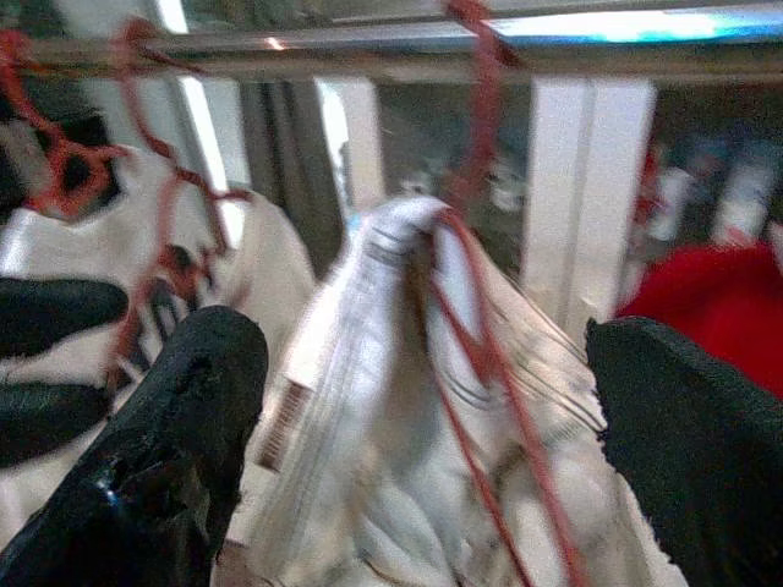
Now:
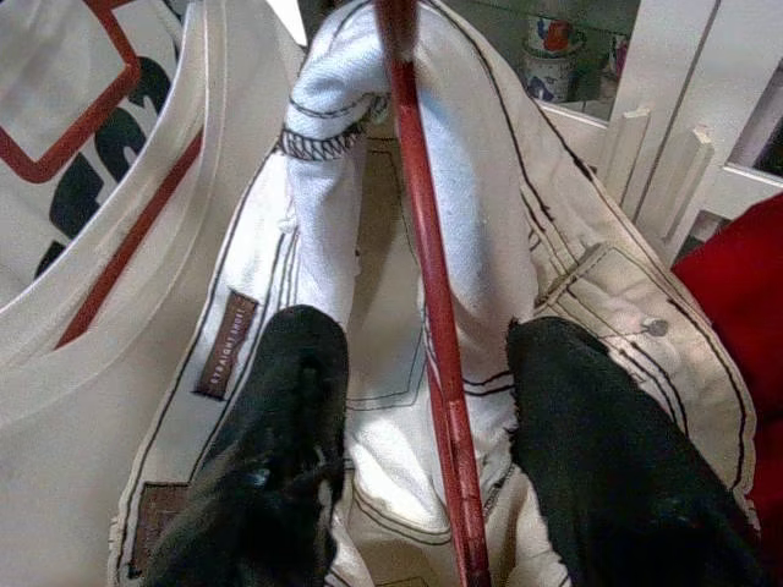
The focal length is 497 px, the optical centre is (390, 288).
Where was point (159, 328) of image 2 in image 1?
hidden
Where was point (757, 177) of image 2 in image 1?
hidden
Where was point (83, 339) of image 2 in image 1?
hidden
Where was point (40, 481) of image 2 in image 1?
hidden
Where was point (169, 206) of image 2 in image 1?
hidden
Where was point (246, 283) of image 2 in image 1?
[299, 372]
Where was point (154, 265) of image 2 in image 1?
hidden
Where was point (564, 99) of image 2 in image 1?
hidden
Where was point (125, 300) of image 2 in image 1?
hidden
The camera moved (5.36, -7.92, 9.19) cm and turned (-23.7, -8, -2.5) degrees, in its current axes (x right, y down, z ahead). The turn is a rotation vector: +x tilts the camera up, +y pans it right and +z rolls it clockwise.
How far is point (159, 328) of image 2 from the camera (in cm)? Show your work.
Match in image 1: hidden, so can't triangulate
Depth ≈ 25.5 cm
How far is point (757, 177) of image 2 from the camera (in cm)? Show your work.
Match in image 1: hidden, so can't triangulate
Depth ≈ 49.9 cm
